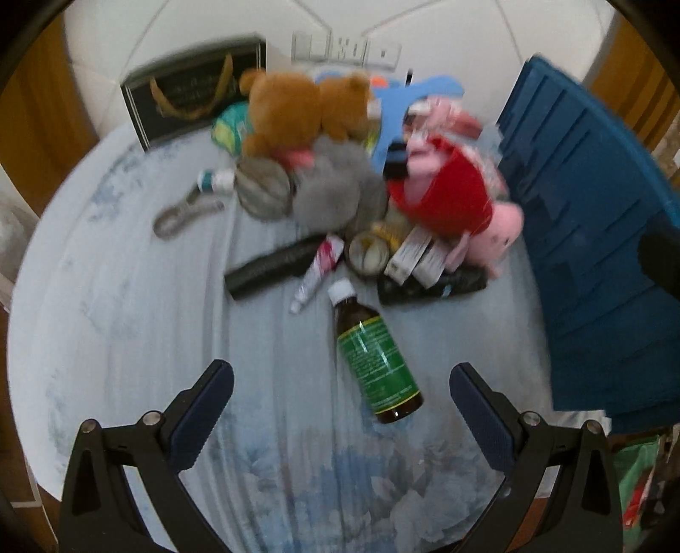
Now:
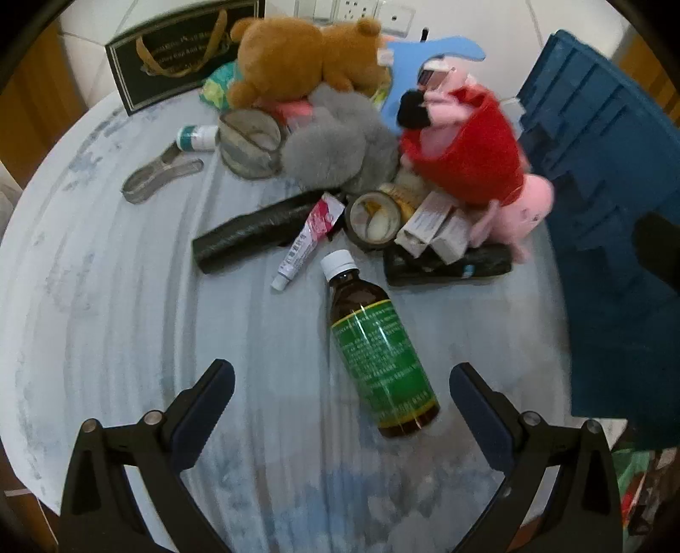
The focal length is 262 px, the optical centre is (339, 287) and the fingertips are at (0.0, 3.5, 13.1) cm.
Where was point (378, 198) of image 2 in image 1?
[371, 236]
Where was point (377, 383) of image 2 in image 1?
[373, 380]
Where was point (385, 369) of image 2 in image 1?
[379, 369]
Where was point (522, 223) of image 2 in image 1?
[493, 247]
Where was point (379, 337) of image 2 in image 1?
[374, 345]
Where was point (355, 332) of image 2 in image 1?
[355, 342]
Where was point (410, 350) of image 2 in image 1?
[397, 354]
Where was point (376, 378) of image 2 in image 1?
[372, 376]
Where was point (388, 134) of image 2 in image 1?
[378, 179]
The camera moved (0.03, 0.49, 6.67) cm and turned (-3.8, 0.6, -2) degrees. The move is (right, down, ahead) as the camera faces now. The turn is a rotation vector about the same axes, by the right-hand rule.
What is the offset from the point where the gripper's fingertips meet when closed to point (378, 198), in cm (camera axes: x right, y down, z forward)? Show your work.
Match in image 1: (371, 236)
Lens distortion: too large to triangulate
Depth: about 24.7 cm
Right of the camera: about 3.9 cm
Down from the camera: about -8.8 cm
From the fingertips = (right, down, depth) - fingertips = (3.9, -8.8, 24.7) - (0.0, 3.5, 13.1) = (3.9, -12.3, 11.6) cm
Would the fingertips close on that exact spot? no
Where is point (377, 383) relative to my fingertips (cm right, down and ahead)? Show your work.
Match in image 1: (373, 380)
Lens distortion: small
Without the rotation = (373, 380) rotated by (3.8, -0.6, 2) degrees = (367, 362)
Shift in y = 362 - 383 = -21 px
Pixels from centre = 362 - 287 = 75 px
Depth = (focal length * move down - pixels from centre * move ahead) / shift = (262 * 0.49 - 75 * 6.67) / (-21) = (128.38 - 500.25) / (-21) = -371.87 / (-21) = 17.7 cm
Right of the camera: about 2.7 cm
Down from the camera: about 6.9 cm
From the fingertips = (right, down, depth) - fingertips = (2.7, 6.9, 17.7) - (0.0, 3.5, 13.1) = (2.7, 3.4, 4.6) cm
Would the fingertips close on that exact spot? no
